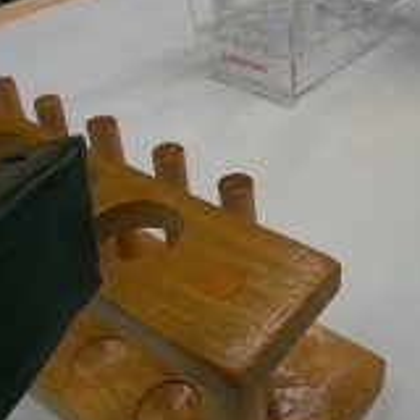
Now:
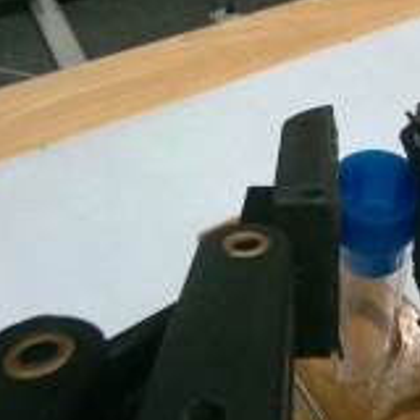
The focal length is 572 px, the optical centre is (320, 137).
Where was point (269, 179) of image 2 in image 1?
out of view
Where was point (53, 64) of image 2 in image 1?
out of view
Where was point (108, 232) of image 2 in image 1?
out of view
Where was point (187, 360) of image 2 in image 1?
on the gripper
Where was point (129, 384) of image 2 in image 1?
on the gripper
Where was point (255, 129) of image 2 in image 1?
out of view
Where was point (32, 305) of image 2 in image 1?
out of view
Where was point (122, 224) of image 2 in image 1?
out of view
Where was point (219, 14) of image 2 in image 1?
out of view
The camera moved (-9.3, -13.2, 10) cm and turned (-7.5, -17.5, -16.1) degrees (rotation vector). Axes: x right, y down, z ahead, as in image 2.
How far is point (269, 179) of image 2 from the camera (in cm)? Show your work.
Same point in image 1: out of view, so can't triangulate
Estimated depth: about 28.6 cm
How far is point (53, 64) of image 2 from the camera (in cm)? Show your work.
Same point in image 1: out of view, so can't triangulate
Estimated depth: about 142.6 cm
